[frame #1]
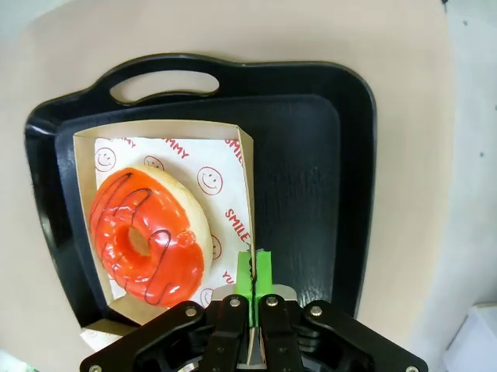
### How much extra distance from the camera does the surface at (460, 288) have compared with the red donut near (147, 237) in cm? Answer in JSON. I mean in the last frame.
{"value_cm": 101.5}

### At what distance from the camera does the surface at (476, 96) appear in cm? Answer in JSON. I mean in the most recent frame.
{"value_cm": 89.9}

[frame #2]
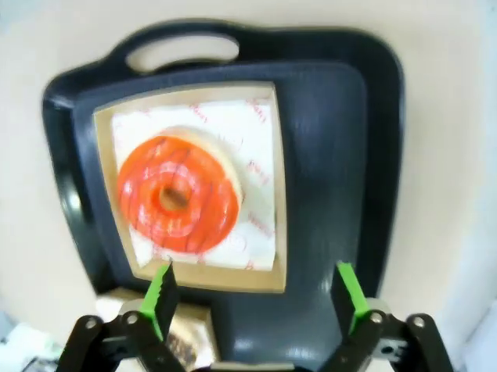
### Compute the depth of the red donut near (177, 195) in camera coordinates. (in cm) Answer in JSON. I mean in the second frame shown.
{"value_cm": 19.3}

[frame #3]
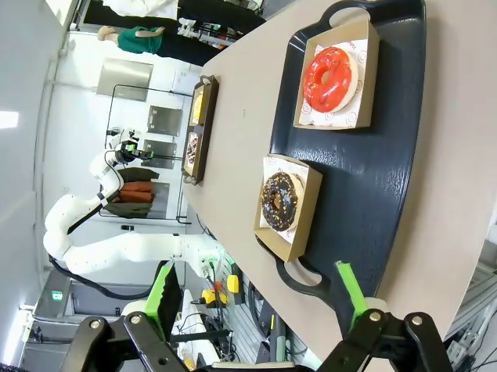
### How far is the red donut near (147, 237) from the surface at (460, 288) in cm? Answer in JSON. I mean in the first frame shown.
{"value_cm": 167.9}

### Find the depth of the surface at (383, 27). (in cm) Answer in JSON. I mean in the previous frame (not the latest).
{"value_cm": 15.5}

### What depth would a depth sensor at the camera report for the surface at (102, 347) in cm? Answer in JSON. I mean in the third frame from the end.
{"value_cm": 24.8}

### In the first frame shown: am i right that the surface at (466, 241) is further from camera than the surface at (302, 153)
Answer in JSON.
{"value": true}

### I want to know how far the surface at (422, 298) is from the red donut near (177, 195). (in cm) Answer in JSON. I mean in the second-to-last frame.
{"value_cm": 23.9}

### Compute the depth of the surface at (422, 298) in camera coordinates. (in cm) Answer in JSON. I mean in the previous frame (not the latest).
{"value_cm": 22.0}

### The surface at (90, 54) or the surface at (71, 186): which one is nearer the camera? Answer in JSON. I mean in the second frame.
{"value": "surface at (90, 54)"}

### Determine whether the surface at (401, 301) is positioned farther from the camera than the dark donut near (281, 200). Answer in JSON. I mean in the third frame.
{"value": false}

